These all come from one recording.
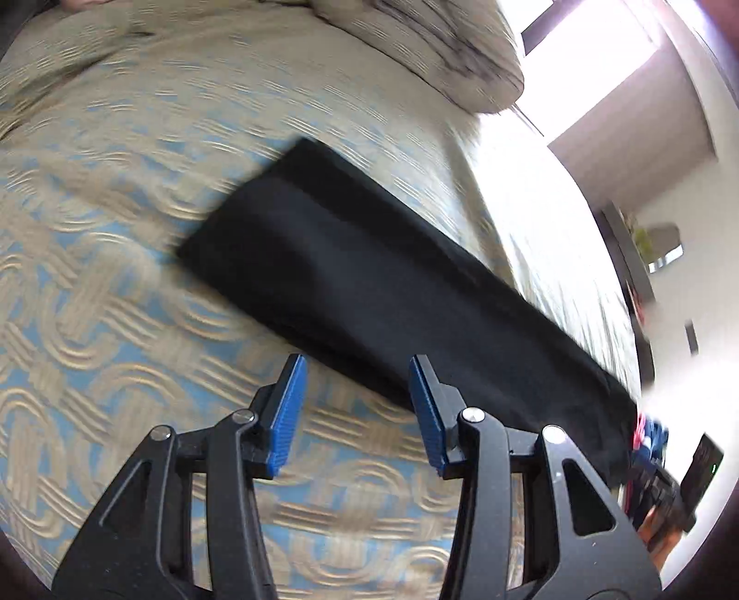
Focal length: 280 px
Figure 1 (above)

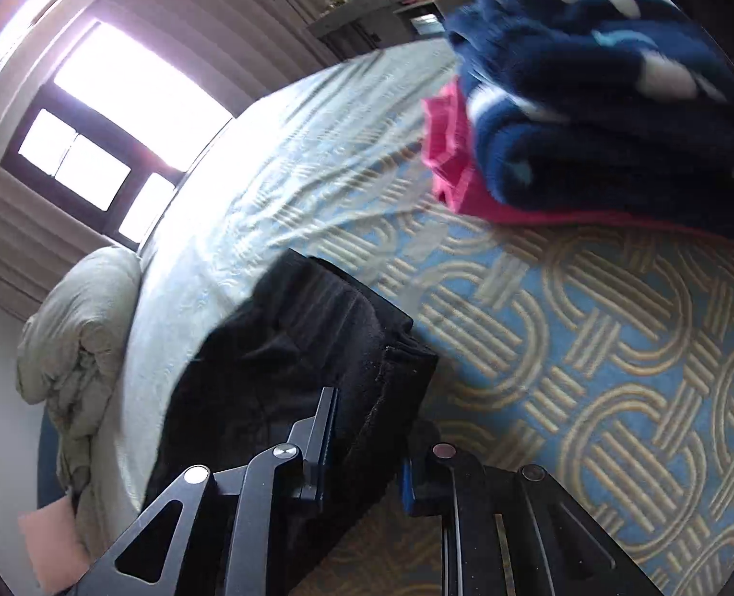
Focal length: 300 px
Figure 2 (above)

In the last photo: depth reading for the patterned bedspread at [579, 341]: 11.4 centimeters.
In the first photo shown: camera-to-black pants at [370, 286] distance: 17.0 centimeters.
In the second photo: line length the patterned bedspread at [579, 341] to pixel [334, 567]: 19.3 centimeters.
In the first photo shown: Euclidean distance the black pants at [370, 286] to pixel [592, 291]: 59.8 centimeters.
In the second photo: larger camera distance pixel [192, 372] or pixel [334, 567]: Pixel [192, 372].
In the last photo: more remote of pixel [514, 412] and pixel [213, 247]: Pixel [213, 247].
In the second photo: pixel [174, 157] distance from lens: 172.3 centimeters.
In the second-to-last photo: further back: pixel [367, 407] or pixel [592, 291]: Pixel [592, 291].
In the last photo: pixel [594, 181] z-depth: 9.8 centimeters.
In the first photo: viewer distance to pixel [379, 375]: 14.9 centimeters.
